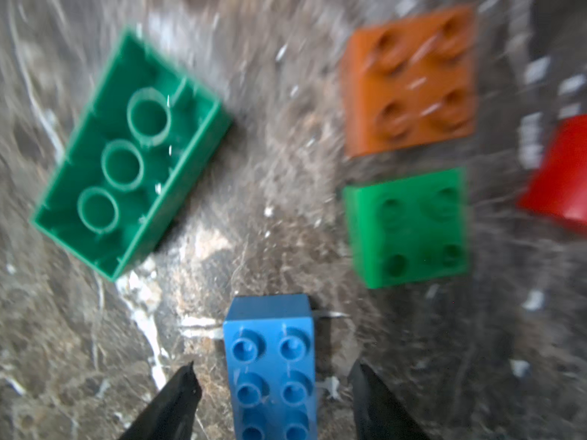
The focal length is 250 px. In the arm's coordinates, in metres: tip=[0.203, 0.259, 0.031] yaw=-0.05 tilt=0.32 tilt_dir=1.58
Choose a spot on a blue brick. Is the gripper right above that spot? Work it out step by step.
Blue brick: at (268, 327)
Spot straight below the gripper: (272, 375)
Error right in the image ≈ -0.001 m
Error up in the image ≈ 0.021 m
Image right, in the arm's axes = (cos(yaw), sin(yaw)) = (cos(-0.05), sin(-0.05)) = (0.999, -0.050)
Image up, in the arm's axes = (-sin(yaw), cos(yaw)) = (0.050, 0.999)
Move = error right × image right + error up × image up = -0.001 × (0.999, -0.050) + 0.021 × (0.050, 0.999) = (0.000, 0.021) m
New position = tip + move = (0.203, 0.259) + (0.000, 0.021) = (0.203, 0.280) m
Length of the move = √(0.000² + 0.021²) = 0.021 m
Lined up (within 0.02 m)? 0.021 ≥ 0.02, so no
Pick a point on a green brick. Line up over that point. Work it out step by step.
Green brick: at (406, 216)
Spot straight below the gripper: (272, 375)
Error right in the image ≈ 0.042 m
Error up in the image ≈ 0.056 m
Image right, in the arm's axes = (cos(yaw), sin(yaw)) = (cos(-0.05), sin(-0.05)) = (0.999, -0.050)
Image up, in the arm's axes = (-sin(yaw), cos(yaw)) = (0.050, 0.999)
Move = error right × image right + error up × image up = 0.042 × (0.999, -0.050) + 0.056 × (0.050, 0.999) = (0.045, 0.054) m
New position = tip + move = (0.203, 0.259) + (0.045, 0.054) = (0.248, 0.313) m
Length of the move = √(0.045² + 0.054²) = 0.070 m
Lined up to begin with (within 0.02 m)? 0.070 ≥ 0.02, so no
